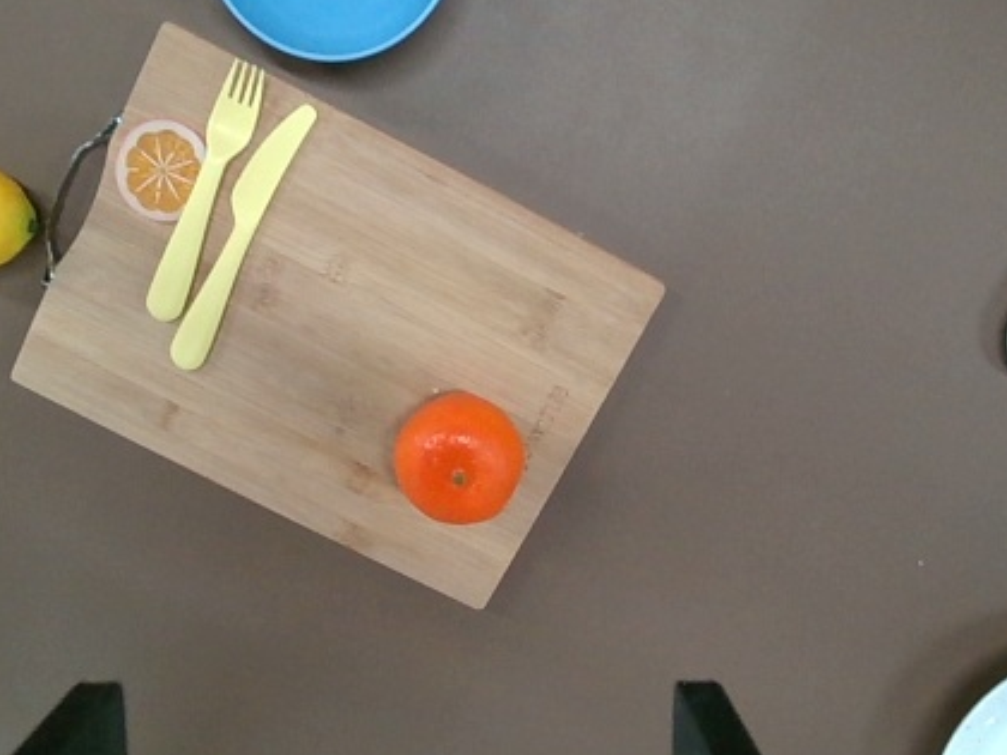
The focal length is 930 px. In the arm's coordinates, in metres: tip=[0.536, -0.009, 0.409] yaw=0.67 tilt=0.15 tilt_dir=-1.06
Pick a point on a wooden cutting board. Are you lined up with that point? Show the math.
Wooden cutting board: pixel (396, 281)
Going straight down, the gripper lands at: (459, 298)
Offset right in the image ≈ -0.037 m
Offset up in the image ≈ 0.010 m
Image right, in the arm's axes = (cos(yaw), sin(yaw)) = (cos(0.67), sin(0.67)) = (0.784, 0.621)
Image up, in the arm's axes = (-sin(yaw), cos(yaw)) = (-0.621, 0.784)
Move = offset right · image right + offset up · image up = -0.037 · (0.784, 0.621) + 0.010 · (-0.621, 0.784) = (-0.035, -0.015) m
New position = tip + move = (0.536, -0.009) + (-0.035, -0.015) = (0.501, -0.024) m
Length of the move = √((-0.035)² + (-0.015)²) = 0.038 m
Lined up (within 0.02 m)? 0.038 ≥ 0.02, so no
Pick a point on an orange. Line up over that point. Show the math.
Orange: pixel (461, 458)
Going straight down, the gripper lands at: (459, 298)
Offset right in the image ≈ 0.001 m
Offset up in the image ≈ -0.079 m
Image right, in the arm's axes = (cos(yaw), sin(yaw)) = (cos(0.67), sin(0.67)) = (0.784, 0.621)
Image up, in the arm's axes = (-sin(yaw), cos(yaw)) = (-0.621, 0.784)
Move = offset right · image right + offset up · image up = 0.001 · (0.784, 0.621) + (-0.079) · (-0.621, 0.784) = (0.050, -0.061) m
New position = tip + move = (0.536, -0.009) + (0.050, -0.061) = (0.586, -0.070) m
Length of the move = √(0.050² + (-0.061)²) = 0.079 m
Lined up before moving (within 0.02 m)? 0.079 ≥ 0.02, so no
